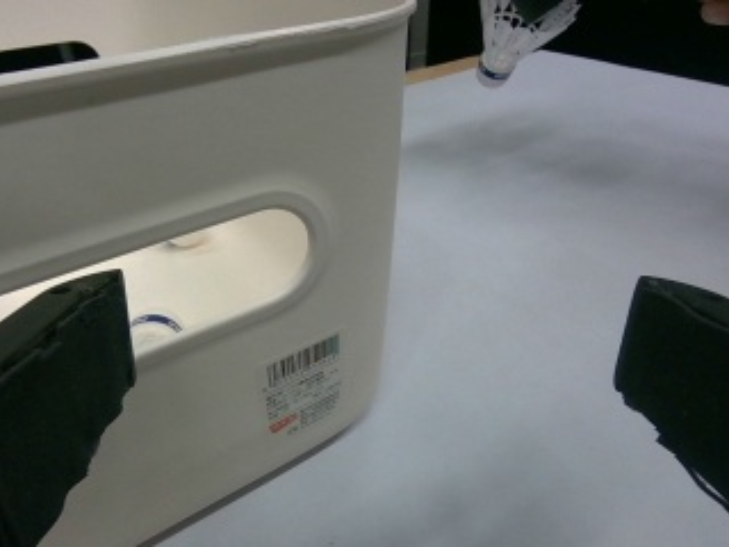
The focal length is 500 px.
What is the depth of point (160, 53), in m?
0.086
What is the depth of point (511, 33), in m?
0.330
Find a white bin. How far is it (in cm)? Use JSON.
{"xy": [28, 174], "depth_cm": 8.4}
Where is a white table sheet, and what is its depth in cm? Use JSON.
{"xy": [598, 176], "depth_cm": 36.4}
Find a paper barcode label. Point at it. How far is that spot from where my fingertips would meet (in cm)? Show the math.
Where the fingertips would meet: at (370, 306), depth ~ 11.4 cm
Paper barcode label: at (301, 377), depth ~ 15.4 cm
Forward = object depth - fingertip depth = 15.4 - 11.4 = 4.0 cm
Right of the fingertips ~ -1.8 cm
Down from the fingertips ~ 2.5 cm
Distance = sqrt(forward**2 + right**2 + down**2) = sqrt(4.0**2 + (-1.8)**2 + 2.5**2) = 5.0 cm
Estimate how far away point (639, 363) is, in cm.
8.3
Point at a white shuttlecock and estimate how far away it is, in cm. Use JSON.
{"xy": [513, 37], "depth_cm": 33.1}
